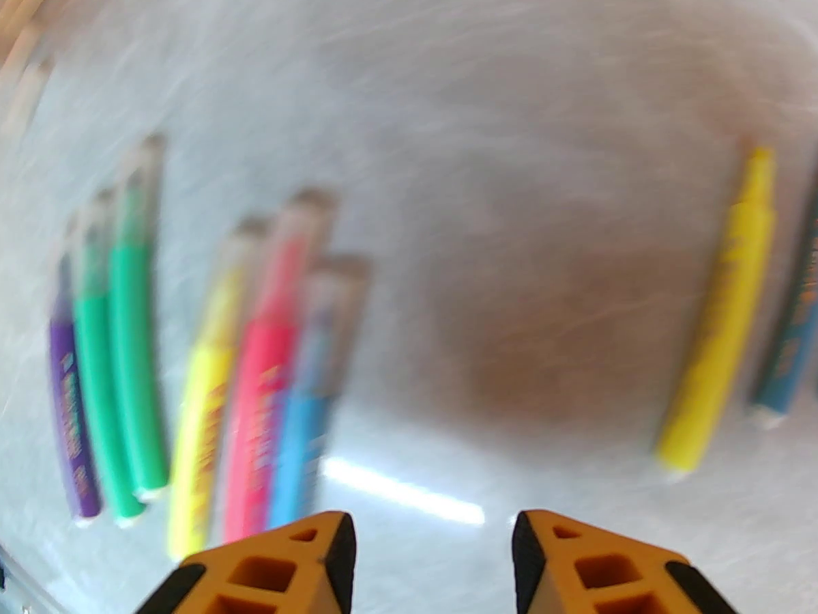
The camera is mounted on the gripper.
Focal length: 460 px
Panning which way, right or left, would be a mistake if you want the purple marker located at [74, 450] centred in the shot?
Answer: Right
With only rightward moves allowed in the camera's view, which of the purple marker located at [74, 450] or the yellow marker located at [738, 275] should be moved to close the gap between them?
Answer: The purple marker
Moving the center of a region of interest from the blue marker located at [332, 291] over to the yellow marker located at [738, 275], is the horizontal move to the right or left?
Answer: Right
